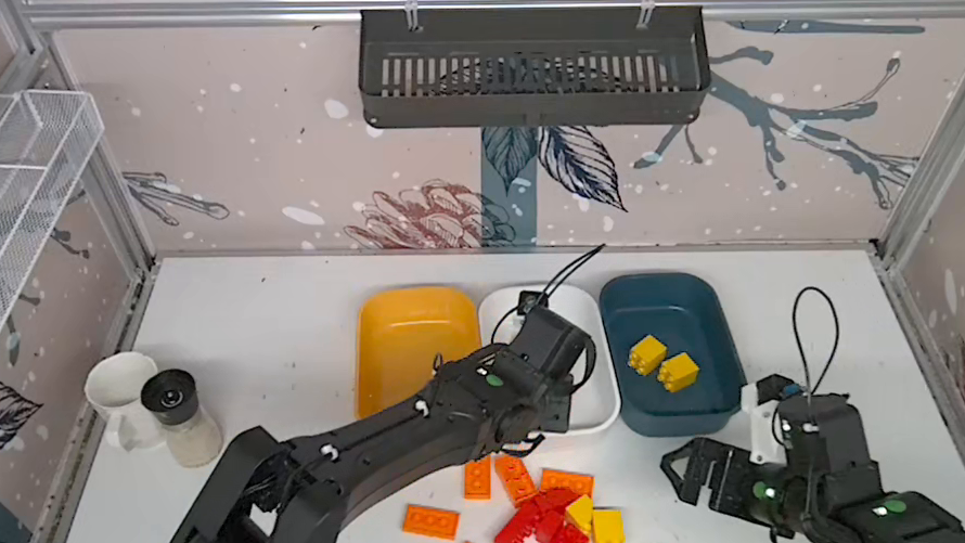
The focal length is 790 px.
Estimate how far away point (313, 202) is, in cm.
121.3
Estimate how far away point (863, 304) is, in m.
1.174
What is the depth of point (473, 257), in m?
1.261
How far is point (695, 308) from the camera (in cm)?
112.4
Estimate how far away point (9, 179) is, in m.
0.884
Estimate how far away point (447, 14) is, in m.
0.939
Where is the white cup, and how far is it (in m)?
(114, 382), 0.960 m
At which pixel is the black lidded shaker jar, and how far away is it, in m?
(171, 392), 0.930 m
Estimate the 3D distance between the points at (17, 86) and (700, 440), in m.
0.866
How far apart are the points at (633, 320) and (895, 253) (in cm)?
47.0
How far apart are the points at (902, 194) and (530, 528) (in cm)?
78.1
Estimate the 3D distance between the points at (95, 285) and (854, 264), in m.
1.155
